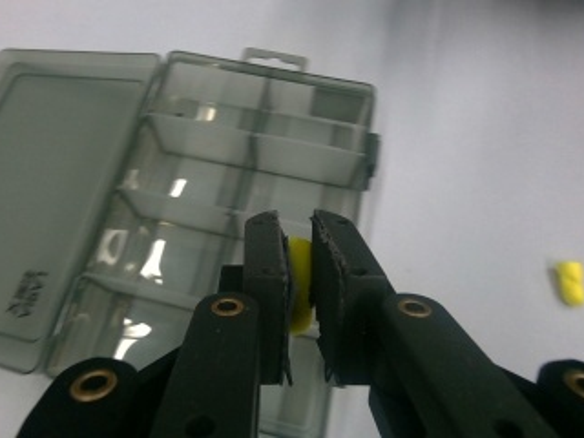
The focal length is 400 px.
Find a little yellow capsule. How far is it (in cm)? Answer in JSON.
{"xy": [572, 271], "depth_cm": 22.9}
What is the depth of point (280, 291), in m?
0.077
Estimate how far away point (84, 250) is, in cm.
20.5
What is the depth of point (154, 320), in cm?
22.7
